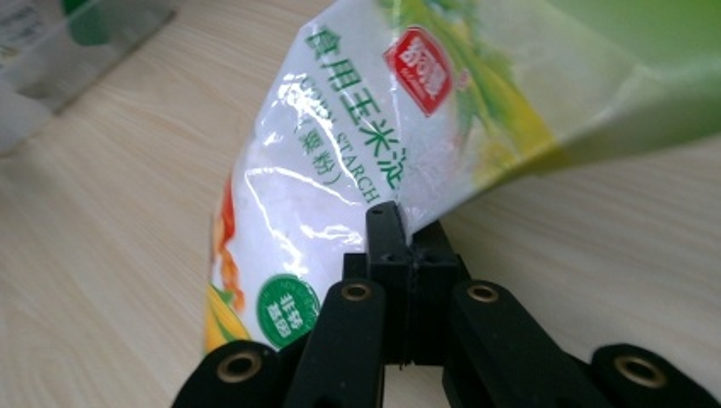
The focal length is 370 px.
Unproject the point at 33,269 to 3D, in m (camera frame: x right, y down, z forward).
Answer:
(-0.215, 0.042, 0.241)

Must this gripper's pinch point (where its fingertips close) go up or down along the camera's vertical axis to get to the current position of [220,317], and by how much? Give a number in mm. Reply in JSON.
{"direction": "down", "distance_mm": 39}

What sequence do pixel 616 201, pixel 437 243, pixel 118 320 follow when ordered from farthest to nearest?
pixel 118 320 → pixel 616 201 → pixel 437 243

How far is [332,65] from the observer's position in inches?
5.22

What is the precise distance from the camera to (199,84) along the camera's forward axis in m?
0.297

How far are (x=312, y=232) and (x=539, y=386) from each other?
0.088m

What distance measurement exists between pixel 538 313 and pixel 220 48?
311mm

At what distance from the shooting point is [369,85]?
12.2 centimetres

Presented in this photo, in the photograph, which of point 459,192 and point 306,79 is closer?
point 459,192

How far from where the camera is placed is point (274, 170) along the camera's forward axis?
14.5cm

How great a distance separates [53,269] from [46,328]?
4.1cm

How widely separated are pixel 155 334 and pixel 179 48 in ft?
0.854

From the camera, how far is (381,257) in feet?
0.262

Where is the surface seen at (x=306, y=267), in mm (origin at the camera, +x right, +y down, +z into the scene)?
(-17, 21, 122)

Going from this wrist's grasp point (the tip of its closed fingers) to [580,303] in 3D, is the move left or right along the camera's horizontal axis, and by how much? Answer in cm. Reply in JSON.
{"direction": "right", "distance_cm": 8.2}

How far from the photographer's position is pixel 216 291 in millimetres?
161

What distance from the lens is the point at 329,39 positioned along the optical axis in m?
0.134

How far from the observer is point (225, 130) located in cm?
26.1

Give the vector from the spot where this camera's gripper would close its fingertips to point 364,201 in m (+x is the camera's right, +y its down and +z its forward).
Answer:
(-0.007, -0.009, 0.005)

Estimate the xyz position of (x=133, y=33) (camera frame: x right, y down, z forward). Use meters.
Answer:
(-0.214, -0.163, 0.347)

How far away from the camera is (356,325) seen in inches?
2.46

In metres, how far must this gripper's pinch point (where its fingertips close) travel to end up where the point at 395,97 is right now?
0.042

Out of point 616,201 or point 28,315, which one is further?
point 28,315

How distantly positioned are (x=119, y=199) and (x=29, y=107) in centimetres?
14.7

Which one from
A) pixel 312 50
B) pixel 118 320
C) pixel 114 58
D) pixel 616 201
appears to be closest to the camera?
pixel 312 50

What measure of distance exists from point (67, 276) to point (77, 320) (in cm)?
3.6

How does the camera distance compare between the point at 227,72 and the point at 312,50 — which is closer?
the point at 312,50
